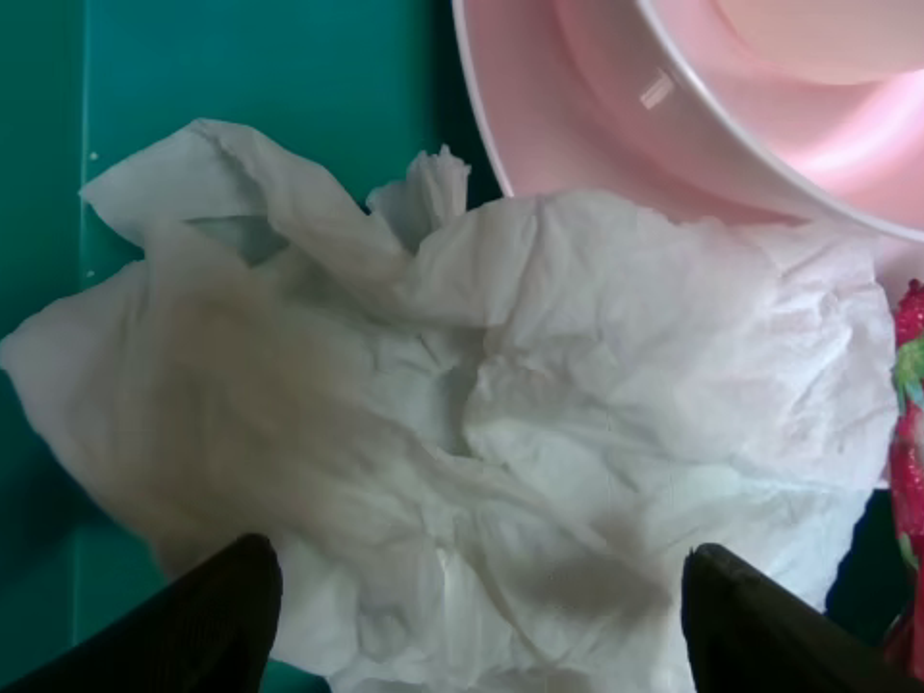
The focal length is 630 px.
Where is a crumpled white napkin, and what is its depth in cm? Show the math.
Position in the image: (466, 416)
Edge pixels: (2, 341), (856, 517)
Apparent size = sqrt((856 - 2)**2 + (517 - 341)**2) = 872 px
True size ~ 14.3 cm
Depth = focal length * true size / apparent size = 630 * 14.3 / 872 = 10.3 cm
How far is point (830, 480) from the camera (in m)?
0.11
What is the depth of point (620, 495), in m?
0.10
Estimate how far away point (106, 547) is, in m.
0.11
